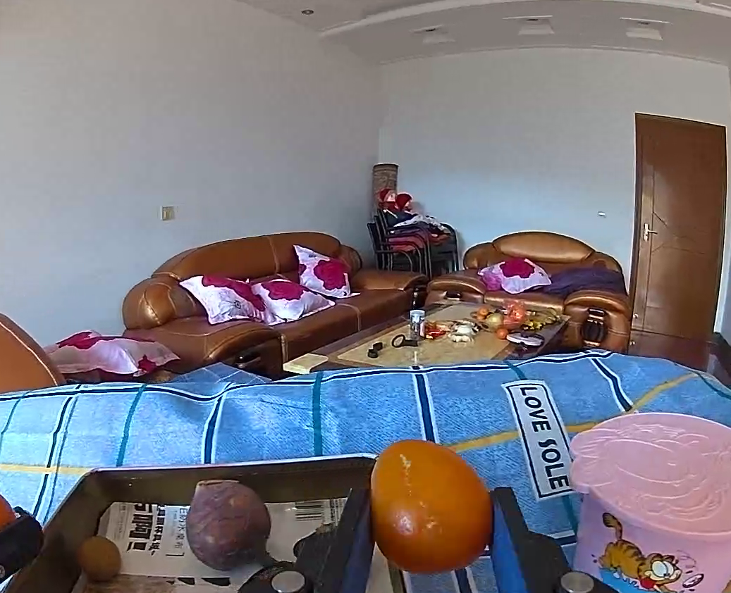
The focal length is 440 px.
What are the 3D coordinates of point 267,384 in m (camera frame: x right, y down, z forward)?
(-0.077, 0.066, 0.328)

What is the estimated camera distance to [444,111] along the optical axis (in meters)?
4.193

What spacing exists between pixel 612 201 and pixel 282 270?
295.5 centimetres

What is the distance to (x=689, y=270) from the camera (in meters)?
3.207

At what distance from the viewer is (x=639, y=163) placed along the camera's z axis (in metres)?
3.330

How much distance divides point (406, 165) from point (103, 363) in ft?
12.439

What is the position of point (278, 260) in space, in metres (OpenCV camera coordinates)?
(-0.615, -0.270, 3.045)

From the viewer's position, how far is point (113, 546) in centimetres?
19.5

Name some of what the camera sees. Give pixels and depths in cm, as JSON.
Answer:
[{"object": "pink cup", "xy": [670, 508], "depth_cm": 11.7}]

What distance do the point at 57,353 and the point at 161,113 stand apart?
193.7 centimetres

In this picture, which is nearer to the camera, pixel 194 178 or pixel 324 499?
pixel 324 499

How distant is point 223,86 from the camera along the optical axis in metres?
2.861

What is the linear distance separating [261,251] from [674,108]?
12.580 feet

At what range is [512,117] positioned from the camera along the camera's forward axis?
12.690 feet

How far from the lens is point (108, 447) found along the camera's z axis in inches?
11.10

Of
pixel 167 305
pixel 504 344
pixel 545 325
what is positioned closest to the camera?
pixel 504 344

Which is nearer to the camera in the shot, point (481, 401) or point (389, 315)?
point (481, 401)

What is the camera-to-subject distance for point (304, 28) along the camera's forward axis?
11.271ft
